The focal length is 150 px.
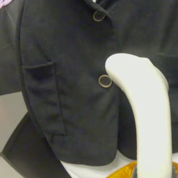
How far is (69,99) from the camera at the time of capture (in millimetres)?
253

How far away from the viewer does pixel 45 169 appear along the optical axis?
32.8 cm

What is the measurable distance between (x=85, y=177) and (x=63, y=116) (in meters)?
0.186

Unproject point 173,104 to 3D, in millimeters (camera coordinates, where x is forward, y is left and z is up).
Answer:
(208, -135, -29)

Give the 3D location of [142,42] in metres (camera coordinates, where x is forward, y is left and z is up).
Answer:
(0.207, -0.076, 0.084)

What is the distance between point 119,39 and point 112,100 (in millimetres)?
107

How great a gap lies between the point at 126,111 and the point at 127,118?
1.5 centimetres

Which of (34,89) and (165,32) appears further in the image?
(34,89)

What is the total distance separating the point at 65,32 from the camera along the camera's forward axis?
0.223 metres

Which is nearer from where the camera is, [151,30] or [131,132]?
[151,30]

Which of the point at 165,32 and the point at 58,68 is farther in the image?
the point at 58,68

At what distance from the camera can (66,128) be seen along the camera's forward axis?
27.1cm

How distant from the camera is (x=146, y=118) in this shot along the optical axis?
4.77 inches

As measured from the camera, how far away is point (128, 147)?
0.819ft

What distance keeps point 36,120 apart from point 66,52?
0.599 ft

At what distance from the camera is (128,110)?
0.229 meters

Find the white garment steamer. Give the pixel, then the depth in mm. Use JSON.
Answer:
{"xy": [148, 130], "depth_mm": 113}

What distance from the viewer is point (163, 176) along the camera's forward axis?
0.083 m

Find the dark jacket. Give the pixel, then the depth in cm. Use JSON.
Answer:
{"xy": [104, 38], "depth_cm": 21.4}
